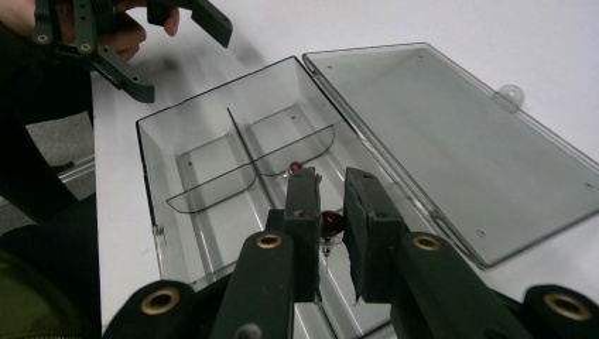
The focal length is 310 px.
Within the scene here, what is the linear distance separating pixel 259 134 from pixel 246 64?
0.101m

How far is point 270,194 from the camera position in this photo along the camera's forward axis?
0.202 meters

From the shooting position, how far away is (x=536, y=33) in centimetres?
26.5

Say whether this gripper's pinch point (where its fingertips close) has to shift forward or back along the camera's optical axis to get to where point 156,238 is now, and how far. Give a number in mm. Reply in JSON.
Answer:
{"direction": "forward", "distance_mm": 42}

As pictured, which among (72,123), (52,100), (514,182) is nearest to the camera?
(514,182)

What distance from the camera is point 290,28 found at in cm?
33.2

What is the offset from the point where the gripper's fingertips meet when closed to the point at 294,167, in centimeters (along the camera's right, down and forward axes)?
(-1.2, -0.8, 9.7)

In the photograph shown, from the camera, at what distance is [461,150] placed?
0.684 feet

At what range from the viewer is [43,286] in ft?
0.747

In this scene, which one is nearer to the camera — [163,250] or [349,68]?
[163,250]

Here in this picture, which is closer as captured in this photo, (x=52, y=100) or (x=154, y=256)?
(x=154, y=256)

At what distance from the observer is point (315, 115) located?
0.250 meters

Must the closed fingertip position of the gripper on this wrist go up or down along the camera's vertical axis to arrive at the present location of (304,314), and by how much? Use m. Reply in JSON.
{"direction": "down", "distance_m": 0.071}

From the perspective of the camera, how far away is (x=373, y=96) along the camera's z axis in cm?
25.1

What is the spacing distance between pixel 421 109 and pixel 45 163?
0.479 metres

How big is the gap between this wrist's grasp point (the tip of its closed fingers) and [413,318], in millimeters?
58

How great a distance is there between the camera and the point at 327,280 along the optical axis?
0.173 m

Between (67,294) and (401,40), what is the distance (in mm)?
373

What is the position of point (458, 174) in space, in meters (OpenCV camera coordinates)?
(0.103, 0.003, 0.199)

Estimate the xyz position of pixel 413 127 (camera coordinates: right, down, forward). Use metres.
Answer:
(0.084, -0.031, 0.226)

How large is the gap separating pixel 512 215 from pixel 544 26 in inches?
7.93

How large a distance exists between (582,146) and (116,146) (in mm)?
349

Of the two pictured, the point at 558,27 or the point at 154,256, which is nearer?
the point at 154,256

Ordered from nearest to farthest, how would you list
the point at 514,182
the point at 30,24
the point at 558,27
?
the point at 514,182
the point at 30,24
the point at 558,27

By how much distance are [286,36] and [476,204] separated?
247 mm

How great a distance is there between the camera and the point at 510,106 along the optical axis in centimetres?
22.3

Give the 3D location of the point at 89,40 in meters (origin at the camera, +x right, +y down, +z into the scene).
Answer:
(-0.141, -0.087, 0.204)
